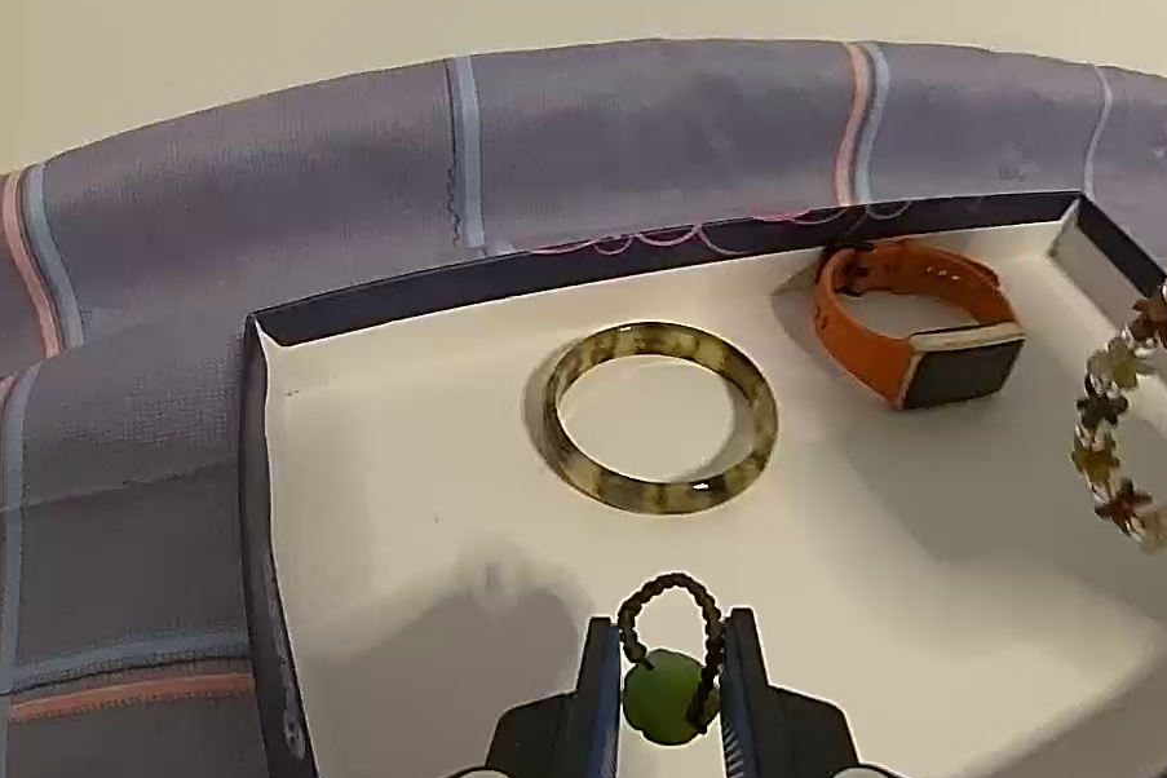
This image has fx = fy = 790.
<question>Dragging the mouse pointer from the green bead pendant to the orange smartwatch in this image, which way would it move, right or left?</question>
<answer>right</answer>
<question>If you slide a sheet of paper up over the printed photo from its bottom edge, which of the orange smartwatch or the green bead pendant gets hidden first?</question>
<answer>the green bead pendant</answer>
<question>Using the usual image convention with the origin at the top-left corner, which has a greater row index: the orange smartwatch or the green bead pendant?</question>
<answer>the green bead pendant</answer>
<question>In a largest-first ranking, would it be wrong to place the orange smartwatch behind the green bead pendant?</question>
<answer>yes</answer>
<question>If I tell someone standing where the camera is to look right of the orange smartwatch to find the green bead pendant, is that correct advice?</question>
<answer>no</answer>
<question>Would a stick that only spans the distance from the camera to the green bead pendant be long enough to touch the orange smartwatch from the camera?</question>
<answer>no</answer>
